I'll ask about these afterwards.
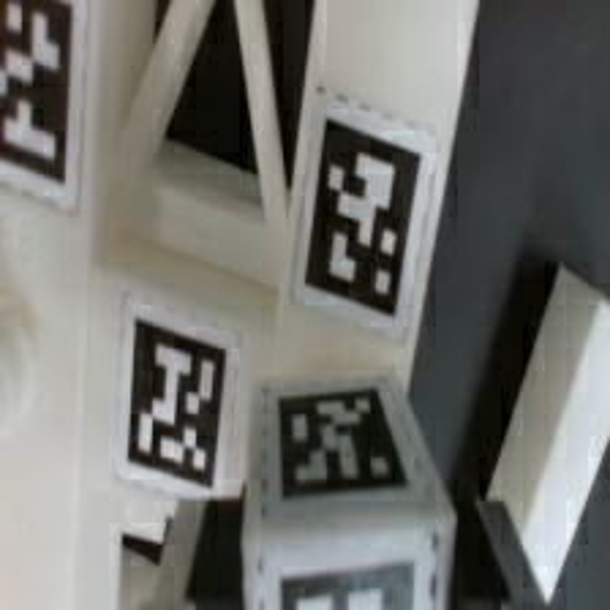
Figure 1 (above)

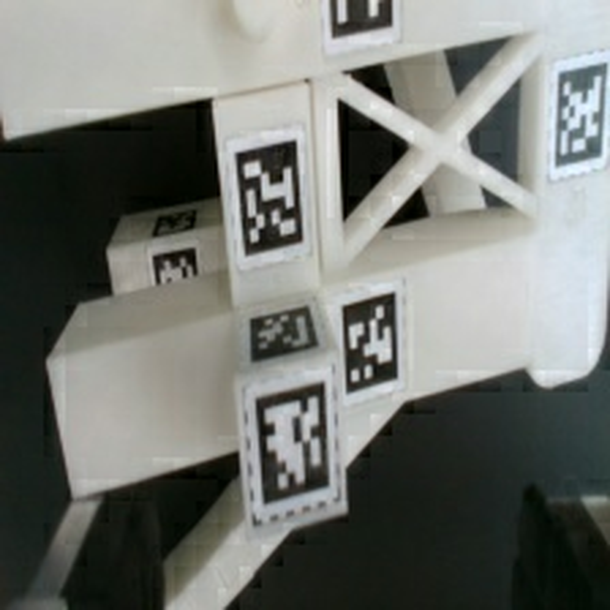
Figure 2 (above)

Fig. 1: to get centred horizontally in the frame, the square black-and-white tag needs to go right.
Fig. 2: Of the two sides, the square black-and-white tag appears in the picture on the right.
